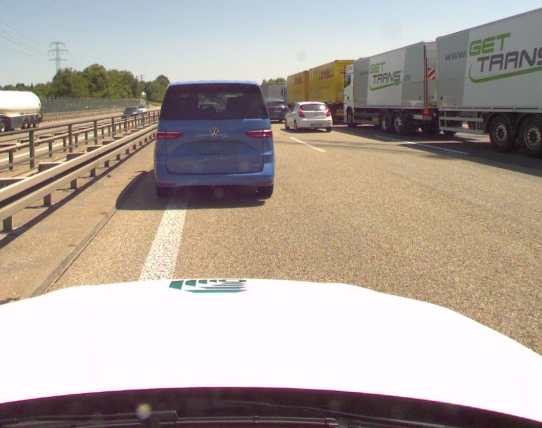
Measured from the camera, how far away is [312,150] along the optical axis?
48.3 feet

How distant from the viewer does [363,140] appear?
18332 mm

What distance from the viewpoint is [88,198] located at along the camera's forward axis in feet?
23.1

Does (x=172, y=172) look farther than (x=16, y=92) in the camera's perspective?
No

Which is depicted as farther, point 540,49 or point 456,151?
point 456,151

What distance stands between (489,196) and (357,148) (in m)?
7.36

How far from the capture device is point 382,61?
70.9 feet

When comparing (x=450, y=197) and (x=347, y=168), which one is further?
(x=347, y=168)

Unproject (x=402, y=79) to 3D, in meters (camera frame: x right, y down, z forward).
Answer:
(5.31, -5.44, 19.72)

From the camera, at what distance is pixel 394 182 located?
928cm

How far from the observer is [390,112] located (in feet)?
71.0

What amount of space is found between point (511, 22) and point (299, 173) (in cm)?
751

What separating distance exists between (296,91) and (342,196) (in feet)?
116

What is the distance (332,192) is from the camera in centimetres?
828

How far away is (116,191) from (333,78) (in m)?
24.9

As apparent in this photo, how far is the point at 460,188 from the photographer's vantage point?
876 centimetres

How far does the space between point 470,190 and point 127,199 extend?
560 centimetres

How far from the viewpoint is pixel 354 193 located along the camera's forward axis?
809cm

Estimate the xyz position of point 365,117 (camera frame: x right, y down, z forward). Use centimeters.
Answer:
(478, -497, 2511)

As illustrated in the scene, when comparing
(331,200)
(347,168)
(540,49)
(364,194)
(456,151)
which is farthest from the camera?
(456,151)

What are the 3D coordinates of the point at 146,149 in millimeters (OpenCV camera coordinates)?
(-3825, -1859, 14124)

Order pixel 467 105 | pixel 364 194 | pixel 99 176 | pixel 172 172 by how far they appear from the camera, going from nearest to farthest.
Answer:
pixel 172 172
pixel 364 194
pixel 99 176
pixel 467 105

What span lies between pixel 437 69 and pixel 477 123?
227 centimetres
